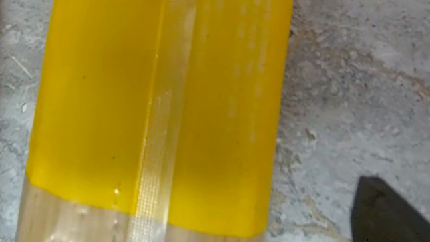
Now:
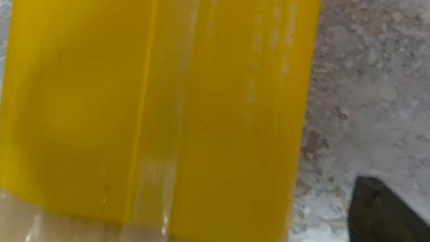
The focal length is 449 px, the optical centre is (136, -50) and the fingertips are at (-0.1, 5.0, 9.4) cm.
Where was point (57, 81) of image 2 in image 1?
[81, 98]
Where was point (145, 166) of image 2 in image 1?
[148, 167]
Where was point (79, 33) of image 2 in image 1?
[99, 61]
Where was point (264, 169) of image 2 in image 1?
[243, 172]
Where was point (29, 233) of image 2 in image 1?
[57, 222]
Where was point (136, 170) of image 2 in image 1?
[142, 171]
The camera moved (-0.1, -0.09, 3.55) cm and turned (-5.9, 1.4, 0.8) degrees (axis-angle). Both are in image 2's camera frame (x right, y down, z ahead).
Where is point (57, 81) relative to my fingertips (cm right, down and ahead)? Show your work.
Match in image 1: (81, 98)
Lens distortion: small, but non-square pixels can throw off triangulation
Depth by eye: about 11.7 cm
Right of the camera: about -2.1 cm
Down from the camera: about 3.2 cm
From the fingertips = (right, down, depth) - fingertips = (-2.1, 3.2, 11.7) - (-0.1, 5.0, 9.4) = (-2.0, -1.8, 2.3) cm
If I closed now, would that point be between the fingertips? no
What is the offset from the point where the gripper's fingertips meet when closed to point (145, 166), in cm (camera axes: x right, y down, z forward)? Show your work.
Match in image 1: (148, 167)
Lens distortion: small
With the camera's turn undone = (148, 167) rotated by (5.9, -1.4, -0.8) degrees = (139, 112)
Disparity in y = 112 - 166 = -54 px
Pixels from centre = 112 - (-50) = 162 px
Depth = (focal length * move down - pixels from centre * move ahead) / disparity = (449 * (-0.09) - 162 * 3.55) / (-54) = (-40.41 - 575.1) / (-54) = -615.51 / (-54) = 11.4 cm
Right of the camera: about 0.2 cm
Down from the camera: about 5.1 cm
From the fingertips = (right, down, depth) - fingertips = (0.2, 5.1, 11.4) - (-0.1, 5.0, 9.4) = (0.3, 0.1, 2.0) cm
If I closed now, would that point be between the fingertips? no
